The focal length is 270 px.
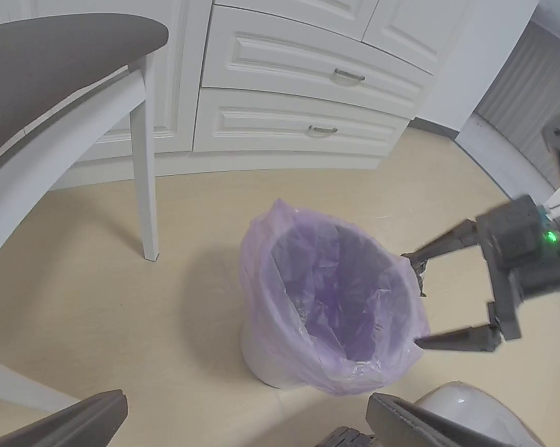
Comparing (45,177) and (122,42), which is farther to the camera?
(122,42)

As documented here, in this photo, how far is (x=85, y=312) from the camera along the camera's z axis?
39.9 cm

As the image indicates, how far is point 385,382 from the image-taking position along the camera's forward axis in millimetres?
263

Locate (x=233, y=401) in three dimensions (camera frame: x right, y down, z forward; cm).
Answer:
(-7.3, 30.3, 38.8)

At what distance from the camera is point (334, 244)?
1.429ft

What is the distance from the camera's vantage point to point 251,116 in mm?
701

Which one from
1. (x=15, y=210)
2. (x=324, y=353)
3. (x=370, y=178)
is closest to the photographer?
(x=15, y=210)

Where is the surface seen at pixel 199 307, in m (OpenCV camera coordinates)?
(-0.157, 0.164, 0.489)

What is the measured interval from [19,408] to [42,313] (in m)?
0.184

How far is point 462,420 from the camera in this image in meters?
0.234

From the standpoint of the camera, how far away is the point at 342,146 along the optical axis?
940mm

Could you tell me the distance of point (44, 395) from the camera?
0.531ft

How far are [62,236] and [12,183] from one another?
49.7 centimetres

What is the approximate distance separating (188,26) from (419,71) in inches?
28.71

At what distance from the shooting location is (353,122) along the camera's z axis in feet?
2.861

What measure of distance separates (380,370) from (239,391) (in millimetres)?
265

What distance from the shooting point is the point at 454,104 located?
1923mm

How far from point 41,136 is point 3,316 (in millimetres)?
466

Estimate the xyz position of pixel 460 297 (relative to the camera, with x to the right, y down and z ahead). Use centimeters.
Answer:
(61.0, 22.4, 78.5)

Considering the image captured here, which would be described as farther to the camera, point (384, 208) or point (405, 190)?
point (405, 190)

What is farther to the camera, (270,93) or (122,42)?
(270,93)

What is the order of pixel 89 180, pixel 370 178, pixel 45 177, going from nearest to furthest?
pixel 45 177 < pixel 89 180 < pixel 370 178

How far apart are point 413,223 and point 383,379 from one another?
826 millimetres
